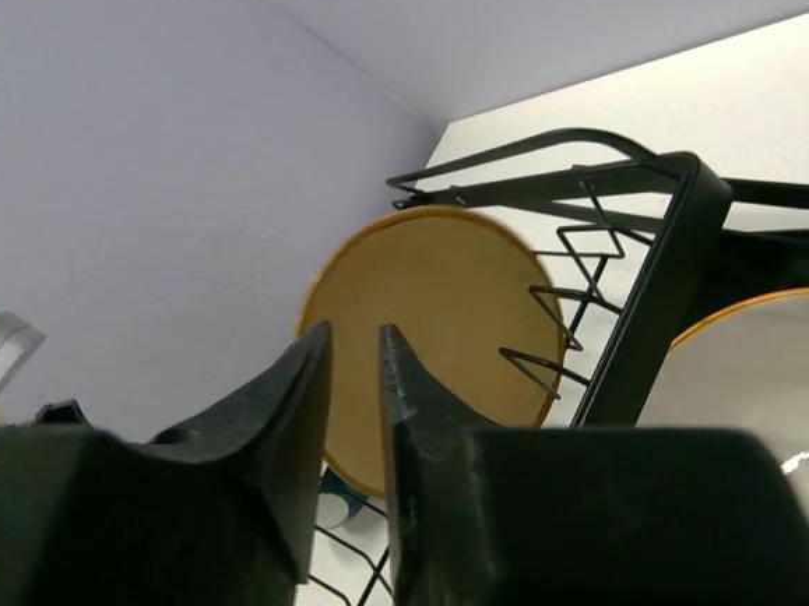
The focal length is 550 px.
fingertip plane to the dish rack at column 686, row 267 ... 23 mm
